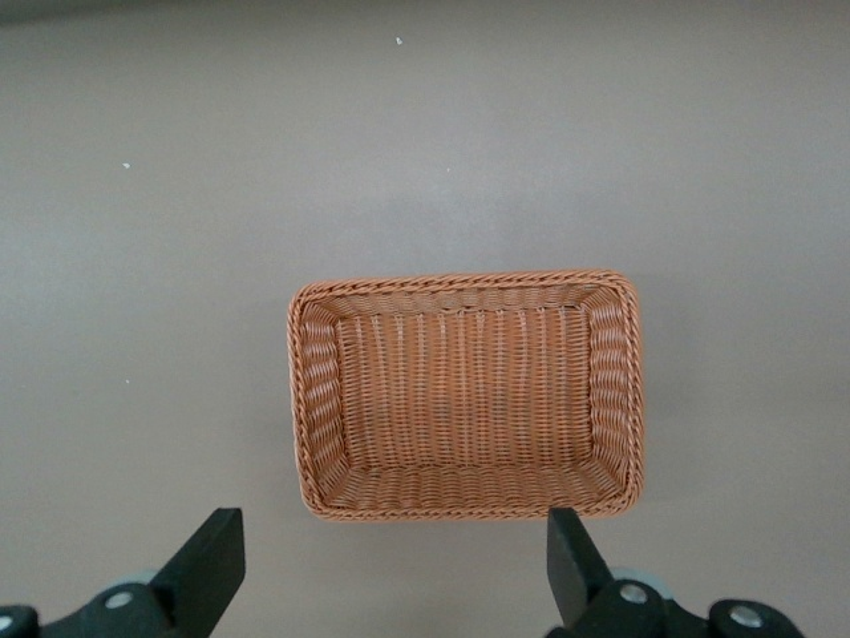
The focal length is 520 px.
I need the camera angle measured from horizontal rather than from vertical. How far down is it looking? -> 85°.
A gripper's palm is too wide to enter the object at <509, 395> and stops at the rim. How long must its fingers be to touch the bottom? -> 63 mm.
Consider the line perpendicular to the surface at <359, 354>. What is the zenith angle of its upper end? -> 0°.
